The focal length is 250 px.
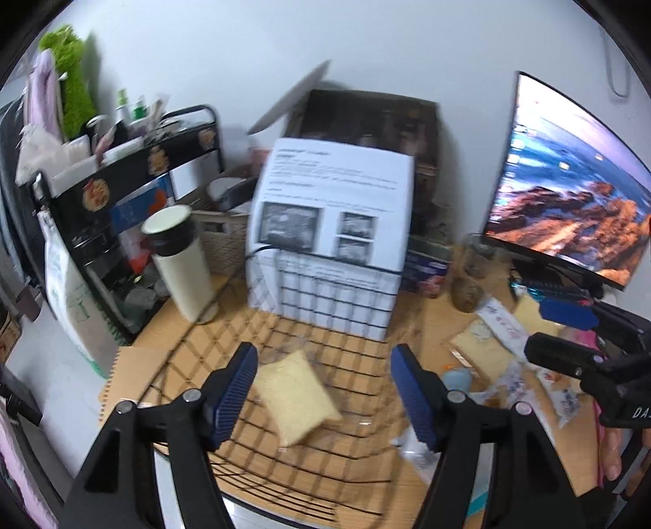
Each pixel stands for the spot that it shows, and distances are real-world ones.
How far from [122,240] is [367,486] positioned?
0.710 metres

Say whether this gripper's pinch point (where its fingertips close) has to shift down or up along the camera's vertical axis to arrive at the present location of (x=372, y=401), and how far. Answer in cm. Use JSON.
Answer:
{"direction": "down", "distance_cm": 12.2}

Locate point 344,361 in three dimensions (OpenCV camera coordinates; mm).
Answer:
(30, 116, 330)

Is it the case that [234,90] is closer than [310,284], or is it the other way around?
[310,284]

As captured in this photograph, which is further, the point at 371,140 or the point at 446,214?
the point at 446,214

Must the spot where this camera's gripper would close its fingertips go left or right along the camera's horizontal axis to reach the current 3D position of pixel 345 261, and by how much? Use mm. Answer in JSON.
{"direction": "right", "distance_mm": 29}

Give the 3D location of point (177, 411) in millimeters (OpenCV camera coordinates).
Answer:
(-47, 44, 63)

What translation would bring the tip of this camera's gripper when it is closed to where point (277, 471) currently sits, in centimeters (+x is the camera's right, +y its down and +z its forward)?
(-5.0, 18.2, 8.4)

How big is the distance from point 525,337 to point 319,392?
340 mm

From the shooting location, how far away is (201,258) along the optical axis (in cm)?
31.9

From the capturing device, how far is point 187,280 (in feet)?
1.008

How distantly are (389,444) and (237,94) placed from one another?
0.738 meters

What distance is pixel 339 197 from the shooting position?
33.2 cm

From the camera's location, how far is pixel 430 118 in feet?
1.135

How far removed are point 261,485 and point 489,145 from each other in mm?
693

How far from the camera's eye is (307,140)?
356 mm

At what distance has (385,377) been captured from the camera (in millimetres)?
310

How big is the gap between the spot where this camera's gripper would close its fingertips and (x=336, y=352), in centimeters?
22.3

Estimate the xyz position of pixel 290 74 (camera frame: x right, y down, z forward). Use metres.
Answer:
(-0.070, -0.447, 0.414)

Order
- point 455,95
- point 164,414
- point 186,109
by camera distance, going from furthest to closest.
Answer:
point 186,109 → point 455,95 → point 164,414

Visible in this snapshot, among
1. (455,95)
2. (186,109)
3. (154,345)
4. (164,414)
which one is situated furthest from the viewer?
(186,109)

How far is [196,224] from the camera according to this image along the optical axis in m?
0.378

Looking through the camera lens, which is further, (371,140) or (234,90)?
(234,90)

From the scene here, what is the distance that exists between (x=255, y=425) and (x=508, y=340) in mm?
401

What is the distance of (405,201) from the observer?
1.058ft

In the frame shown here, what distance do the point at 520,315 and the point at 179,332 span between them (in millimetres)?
590

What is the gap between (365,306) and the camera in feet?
1.102
